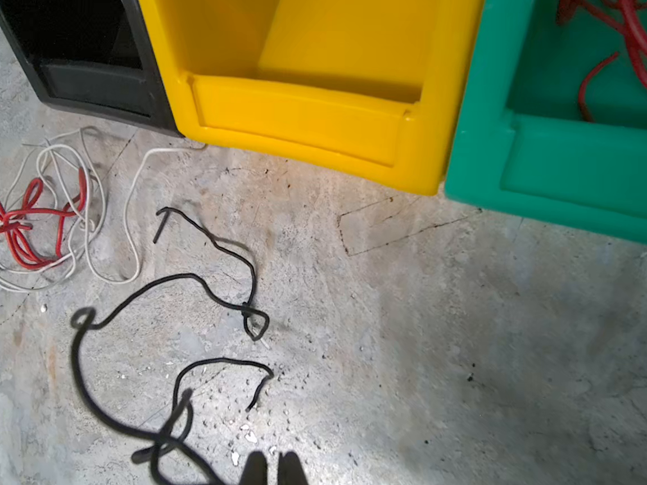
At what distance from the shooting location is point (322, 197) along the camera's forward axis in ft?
0.59

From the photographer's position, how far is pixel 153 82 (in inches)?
6.35

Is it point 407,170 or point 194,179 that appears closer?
point 407,170

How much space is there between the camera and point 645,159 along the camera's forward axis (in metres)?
0.11

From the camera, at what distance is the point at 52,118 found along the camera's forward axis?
0.26 m

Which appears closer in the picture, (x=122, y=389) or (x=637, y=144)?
(x=637, y=144)

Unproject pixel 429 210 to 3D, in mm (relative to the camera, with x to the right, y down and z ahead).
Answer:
(42, -12, 165)

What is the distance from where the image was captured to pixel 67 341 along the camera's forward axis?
21.7cm

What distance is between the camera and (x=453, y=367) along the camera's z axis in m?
0.15

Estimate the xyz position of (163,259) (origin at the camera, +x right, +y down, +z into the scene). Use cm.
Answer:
(-9.1, 0.9, 20.4)

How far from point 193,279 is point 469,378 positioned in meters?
0.14

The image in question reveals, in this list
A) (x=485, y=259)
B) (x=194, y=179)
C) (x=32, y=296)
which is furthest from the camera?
(x=32, y=296)

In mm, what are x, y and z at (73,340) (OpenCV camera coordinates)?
(-156, 58, 216)

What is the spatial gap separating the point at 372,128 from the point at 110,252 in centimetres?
17.4

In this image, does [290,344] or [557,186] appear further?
[290,344]

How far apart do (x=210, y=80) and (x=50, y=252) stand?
0.18 metres

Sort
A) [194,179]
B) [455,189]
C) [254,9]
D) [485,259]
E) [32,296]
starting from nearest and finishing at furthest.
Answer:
1. [455,189]
2. [485,259]
3. [254,9]
4. [194,179]
5. [32,296]

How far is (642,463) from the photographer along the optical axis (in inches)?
5.20

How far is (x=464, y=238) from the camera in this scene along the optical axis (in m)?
0.16

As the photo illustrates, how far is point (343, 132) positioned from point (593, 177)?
0.07m

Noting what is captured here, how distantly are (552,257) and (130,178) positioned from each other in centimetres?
21.8

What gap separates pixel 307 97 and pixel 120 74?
0.341 feet

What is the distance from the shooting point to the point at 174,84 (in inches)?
6.16
